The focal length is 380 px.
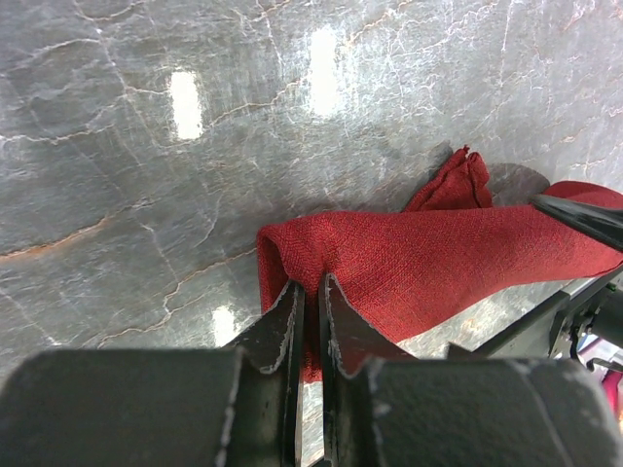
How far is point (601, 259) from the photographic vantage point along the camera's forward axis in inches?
9.21

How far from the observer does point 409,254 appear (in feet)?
0.524

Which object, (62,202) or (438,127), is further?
(438,127)

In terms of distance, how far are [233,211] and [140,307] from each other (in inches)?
1.76

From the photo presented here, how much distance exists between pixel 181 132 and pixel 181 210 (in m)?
0.025

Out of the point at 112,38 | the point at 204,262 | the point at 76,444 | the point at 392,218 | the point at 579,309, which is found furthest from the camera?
the point at 579,309

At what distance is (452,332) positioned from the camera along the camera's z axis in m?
0.276

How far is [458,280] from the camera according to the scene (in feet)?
0.583

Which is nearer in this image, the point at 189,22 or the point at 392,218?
the point at 189,22

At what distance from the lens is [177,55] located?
4.12 inches

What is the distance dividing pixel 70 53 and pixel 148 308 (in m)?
0.078

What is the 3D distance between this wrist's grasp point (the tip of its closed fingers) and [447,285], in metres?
0.067

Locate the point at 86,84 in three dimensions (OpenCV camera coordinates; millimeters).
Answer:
(-58, -38, 95)

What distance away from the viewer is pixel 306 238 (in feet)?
0.445

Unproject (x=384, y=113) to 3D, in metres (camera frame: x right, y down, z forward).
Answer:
(0.028, -0.050, 0.157)

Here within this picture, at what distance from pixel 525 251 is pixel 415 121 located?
0.091 m

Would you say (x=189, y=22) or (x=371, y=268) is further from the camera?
(x=371, y=268)

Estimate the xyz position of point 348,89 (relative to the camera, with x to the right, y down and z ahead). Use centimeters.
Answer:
(1.2, -5.4, 14.2)

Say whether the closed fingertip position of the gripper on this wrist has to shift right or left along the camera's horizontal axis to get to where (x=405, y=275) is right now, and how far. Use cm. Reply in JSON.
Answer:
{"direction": "right", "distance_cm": 3.9}

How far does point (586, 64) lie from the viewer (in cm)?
24.0

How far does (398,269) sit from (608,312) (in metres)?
0.418

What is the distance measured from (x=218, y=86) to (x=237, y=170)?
2.7 centimetres

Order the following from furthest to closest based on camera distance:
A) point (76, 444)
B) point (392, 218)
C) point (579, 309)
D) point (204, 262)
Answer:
point (579, 309) > point (392, 218) > point (204, 262) > point (76, 444)

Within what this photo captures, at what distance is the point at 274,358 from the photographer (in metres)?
0.072

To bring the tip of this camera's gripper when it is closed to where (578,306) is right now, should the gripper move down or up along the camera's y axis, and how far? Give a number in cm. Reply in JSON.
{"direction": "down", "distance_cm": 6.2}

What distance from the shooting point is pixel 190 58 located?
0.350 ft

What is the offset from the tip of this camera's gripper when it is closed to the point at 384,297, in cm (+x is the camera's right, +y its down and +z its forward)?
(2.9, 0.7, 0.8)
